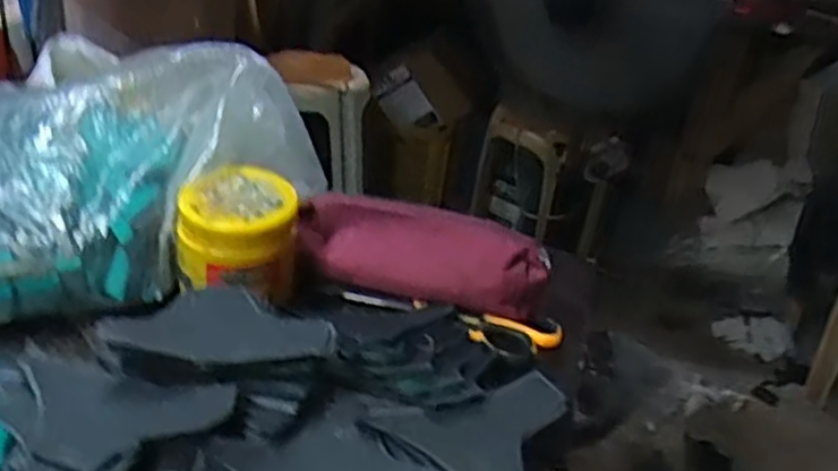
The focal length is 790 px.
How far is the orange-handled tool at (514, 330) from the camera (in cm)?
67.6
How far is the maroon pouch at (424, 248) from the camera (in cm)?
70.6
